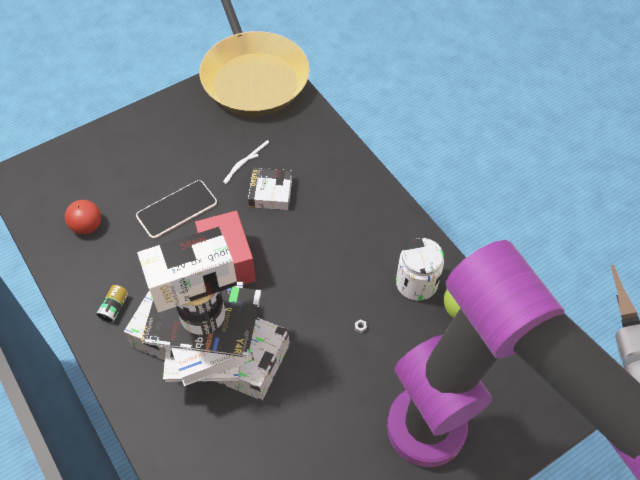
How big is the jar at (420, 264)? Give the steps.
True span ≈ 11.8 cm
Opposite edges: (412, 299), (427, 239)
Span in pixels = √((427 − 412)² + (299 − 239)²) = 62 px
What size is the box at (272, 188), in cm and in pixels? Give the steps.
True span ≈ 8.0 cm
Opposite edges: (250, 187), (290, 190)
Span in pixels = √((290 − 250)² + (190 − 187)²) = 40 px
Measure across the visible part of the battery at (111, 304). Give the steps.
True span ≈ 6.5 cm
Opposite edges: (104, 319), (121, 287)
Span in pixels = √((121 − 104)² + (319 − 287)²) = 36 px
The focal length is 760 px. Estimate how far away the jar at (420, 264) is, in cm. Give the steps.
Depth = focal length × true span ÷ span in pixels = 760 × 11.8 ÷ 62 = 144.6 cm
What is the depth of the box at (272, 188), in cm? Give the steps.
Depth = focal length × true span ÷ span in pixels = 760 × 8.0 ÷ 40 = 152.0 cm
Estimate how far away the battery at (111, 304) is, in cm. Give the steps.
Depth = focal length × true span ÷ span in pixels = 760 × 6.5 ÷ 36 = 137.2 cm
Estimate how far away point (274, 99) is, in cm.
166.4
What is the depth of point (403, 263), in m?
1.339
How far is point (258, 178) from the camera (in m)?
1.516
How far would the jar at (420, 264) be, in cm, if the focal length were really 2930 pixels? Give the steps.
Depth = focal length × true span ÷ span in pixels = 2930 × 11.8 ÷ 62 = 557.6 cm
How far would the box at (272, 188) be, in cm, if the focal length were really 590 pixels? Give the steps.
Depth = focal length × true span ÷ span in pixels = 590 × 8.0 ÷ 40 = 118.0 cm
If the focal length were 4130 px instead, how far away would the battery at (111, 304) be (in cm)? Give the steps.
Depth = focal length × true span ÷ span in pixels = 4130 × 6.5 ÷ 36 = 745.7 cm
